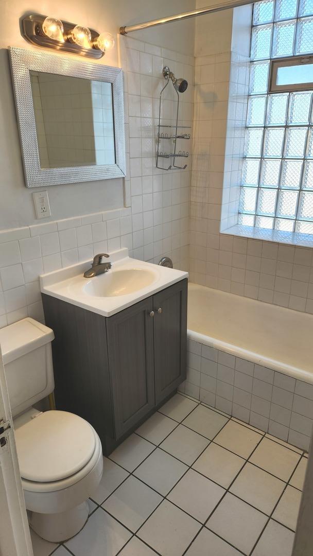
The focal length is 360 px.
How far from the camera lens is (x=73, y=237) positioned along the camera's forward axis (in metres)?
1.87

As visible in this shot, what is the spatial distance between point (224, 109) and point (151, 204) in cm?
82

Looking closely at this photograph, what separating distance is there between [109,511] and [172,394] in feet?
2.65

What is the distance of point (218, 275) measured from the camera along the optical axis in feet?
9.33

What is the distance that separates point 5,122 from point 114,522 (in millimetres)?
1713

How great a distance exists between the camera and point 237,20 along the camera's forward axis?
2291 millimetres

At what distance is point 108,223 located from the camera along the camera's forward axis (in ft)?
6.79

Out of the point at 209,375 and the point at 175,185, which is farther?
the point at 175,185

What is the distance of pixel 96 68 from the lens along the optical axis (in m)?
1.77

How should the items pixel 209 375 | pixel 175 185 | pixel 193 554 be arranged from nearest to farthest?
pixel 193 554 < pixel 209 375 < pixel 175 185

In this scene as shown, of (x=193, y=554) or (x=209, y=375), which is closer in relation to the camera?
(x=193, y=554)

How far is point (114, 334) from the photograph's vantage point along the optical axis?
1.59 m

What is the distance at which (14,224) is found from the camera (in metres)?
1.59

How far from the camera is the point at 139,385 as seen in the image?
72.3 inches

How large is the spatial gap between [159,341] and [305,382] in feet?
2.43

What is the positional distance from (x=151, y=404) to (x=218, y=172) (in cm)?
164

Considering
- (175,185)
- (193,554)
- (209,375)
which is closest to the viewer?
(193,554)

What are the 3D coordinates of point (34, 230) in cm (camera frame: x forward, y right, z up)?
(167, -56, 22)

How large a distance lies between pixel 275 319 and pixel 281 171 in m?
1.05

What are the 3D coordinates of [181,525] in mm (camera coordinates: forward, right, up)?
(1508, 106, -1027)

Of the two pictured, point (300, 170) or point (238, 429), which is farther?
point (300, 170)

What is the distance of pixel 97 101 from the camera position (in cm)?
183

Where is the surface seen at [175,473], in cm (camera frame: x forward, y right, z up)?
(174, 9, -94)
